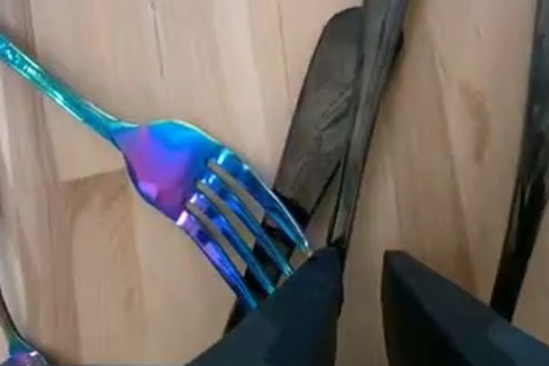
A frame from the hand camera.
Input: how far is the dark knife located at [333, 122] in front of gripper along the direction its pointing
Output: 0.4in
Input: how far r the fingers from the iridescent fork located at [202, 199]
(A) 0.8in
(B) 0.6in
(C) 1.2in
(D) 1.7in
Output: (D)
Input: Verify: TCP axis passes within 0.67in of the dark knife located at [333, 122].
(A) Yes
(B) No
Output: (B)
